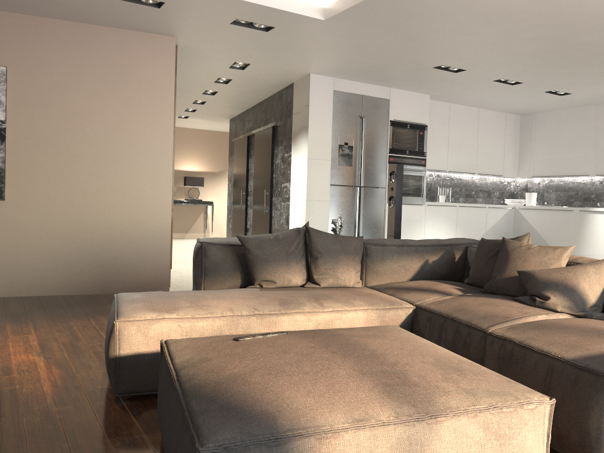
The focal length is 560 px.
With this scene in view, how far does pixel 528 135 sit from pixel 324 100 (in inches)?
153

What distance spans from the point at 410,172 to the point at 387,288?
4274mm

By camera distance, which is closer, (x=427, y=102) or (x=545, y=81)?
(x=545, y=81)

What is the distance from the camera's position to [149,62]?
5550 millimetres

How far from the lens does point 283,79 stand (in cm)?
727

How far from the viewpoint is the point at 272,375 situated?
66.3 inches

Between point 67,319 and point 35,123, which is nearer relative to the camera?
point 67,319

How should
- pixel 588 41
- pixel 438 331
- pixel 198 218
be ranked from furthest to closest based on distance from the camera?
pixel 198 218 > pixel 588 41 > pixel 438 331

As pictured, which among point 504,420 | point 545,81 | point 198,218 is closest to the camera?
point 504,420

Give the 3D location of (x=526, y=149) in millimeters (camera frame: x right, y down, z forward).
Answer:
(3669, -1267, 8817)

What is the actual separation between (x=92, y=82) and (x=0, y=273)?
6.21 feet

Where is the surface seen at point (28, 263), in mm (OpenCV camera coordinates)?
(-2437, 332, 5327)

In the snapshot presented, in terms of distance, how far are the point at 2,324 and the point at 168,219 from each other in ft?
6.05

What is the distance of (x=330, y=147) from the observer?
698 centimetres

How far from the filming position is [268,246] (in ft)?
11.1

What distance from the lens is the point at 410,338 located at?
2214 mm

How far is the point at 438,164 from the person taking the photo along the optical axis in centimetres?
815

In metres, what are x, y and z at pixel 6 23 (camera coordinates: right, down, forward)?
(-2.56, -1.77, 5.17)

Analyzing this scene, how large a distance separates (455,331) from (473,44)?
3476 millimetres

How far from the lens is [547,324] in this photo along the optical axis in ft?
7.91

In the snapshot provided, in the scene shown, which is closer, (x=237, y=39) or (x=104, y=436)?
(x=104, y=436)

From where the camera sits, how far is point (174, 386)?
180 centimetres

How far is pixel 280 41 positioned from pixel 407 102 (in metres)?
2.58
